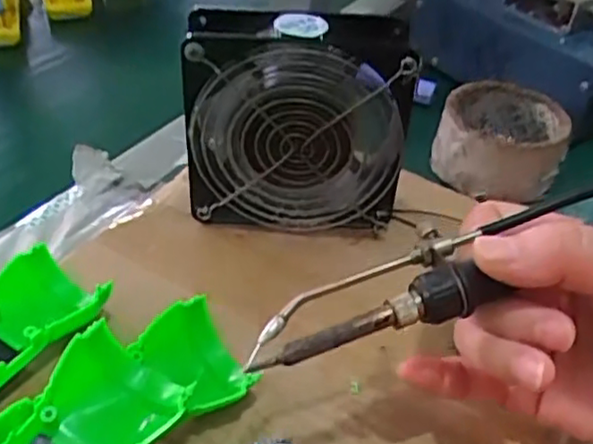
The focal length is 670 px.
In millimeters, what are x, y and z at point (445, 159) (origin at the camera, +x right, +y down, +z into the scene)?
(101, -42, 449)

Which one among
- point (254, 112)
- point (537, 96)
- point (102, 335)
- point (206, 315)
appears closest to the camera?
point (102, 335)

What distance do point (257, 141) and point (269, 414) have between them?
144mm

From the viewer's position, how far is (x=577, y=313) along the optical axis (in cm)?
27.5

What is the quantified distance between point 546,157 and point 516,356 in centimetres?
21.6

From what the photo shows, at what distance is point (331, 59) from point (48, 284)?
0.184m

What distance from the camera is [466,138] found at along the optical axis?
423 mm

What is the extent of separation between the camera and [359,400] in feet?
1.035

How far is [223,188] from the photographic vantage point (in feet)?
1.265

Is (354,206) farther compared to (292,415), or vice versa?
(354,206)

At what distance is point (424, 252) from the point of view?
0.259 meters

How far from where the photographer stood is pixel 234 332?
354mm

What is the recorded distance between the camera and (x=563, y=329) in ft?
0.797

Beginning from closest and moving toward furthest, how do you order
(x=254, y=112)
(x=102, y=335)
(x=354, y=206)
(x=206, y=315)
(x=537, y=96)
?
(x=102, y=335) → (x=206, y=315) → (x=254, y=112) → (x=354, y=206) → (x=537, y=96)

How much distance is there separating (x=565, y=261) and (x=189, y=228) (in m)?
0.230

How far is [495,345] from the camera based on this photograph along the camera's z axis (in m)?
0.254

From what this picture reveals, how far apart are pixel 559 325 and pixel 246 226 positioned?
0.670 ft

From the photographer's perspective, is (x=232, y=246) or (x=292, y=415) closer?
(x=292, y=415)

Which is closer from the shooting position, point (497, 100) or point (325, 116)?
point (325, 116)

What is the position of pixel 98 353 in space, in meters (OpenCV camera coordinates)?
(-0.082, 0.054, 0.281)

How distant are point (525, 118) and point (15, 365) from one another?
36.2 centimetres

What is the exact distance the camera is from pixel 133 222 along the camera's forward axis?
405 mm

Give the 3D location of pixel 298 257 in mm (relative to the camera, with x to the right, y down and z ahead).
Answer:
(1, 21, 399)
